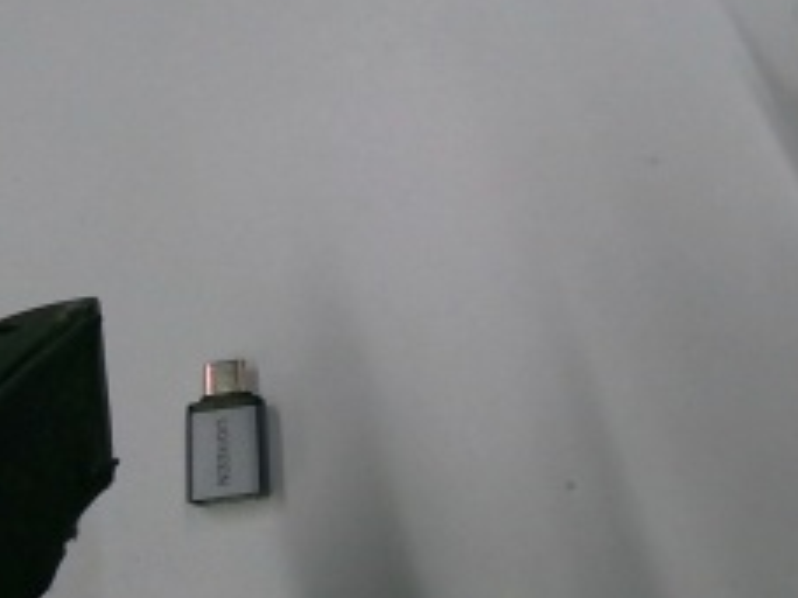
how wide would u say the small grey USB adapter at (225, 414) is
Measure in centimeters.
1.5 centimeters
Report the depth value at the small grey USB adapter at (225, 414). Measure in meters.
0.143 meters
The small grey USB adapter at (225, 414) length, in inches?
1.0 inches
